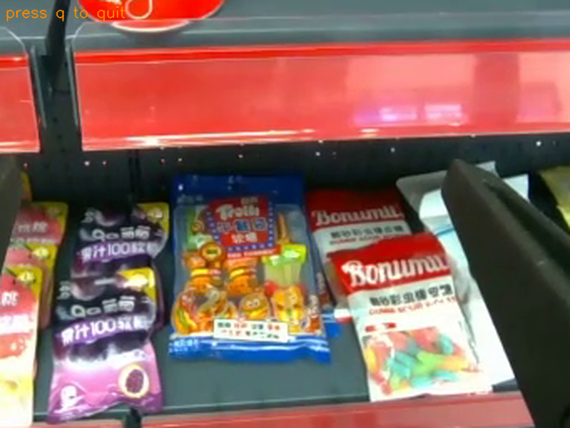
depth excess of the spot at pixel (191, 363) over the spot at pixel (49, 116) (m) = 0.33
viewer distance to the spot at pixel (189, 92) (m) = 0.22
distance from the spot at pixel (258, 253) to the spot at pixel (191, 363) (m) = 0.14
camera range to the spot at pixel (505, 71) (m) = 0.24
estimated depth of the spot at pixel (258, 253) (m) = 0.61
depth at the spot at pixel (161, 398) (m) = 0.51
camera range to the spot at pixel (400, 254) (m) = 0.62
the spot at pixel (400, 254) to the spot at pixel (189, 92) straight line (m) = 0.44
